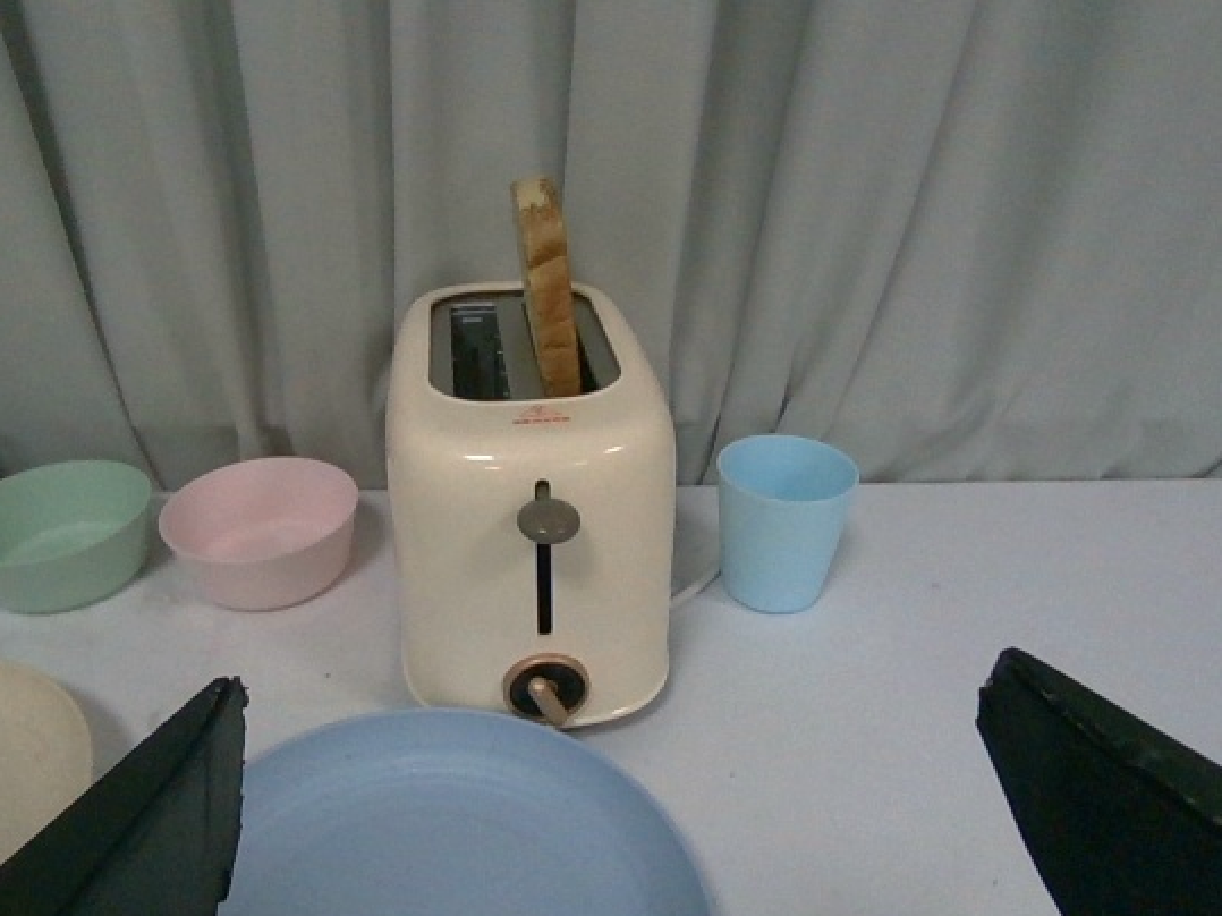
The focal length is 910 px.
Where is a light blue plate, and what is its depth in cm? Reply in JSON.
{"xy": [440, 860], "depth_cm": 37.4}
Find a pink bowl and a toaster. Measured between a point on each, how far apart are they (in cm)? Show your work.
Pink bowl: pixel (259, 527), depth ≈ 59.1 cm
Toaster: pixel (531, 497), depth ≈ 36.8 cm
Gap in the image plane ≈ 17.3 cm
Depth gap = 59.1 - 36.8 = 22.3 cm
Straight-line distance = √(gap in the image plane² + depth gap²) = √(17.3² + 22.3²) = 28.2 cm
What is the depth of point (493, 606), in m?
0.391
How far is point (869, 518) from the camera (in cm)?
60.8
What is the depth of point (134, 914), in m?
0.078
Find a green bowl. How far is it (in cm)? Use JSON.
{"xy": [12, 527], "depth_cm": 56.8}
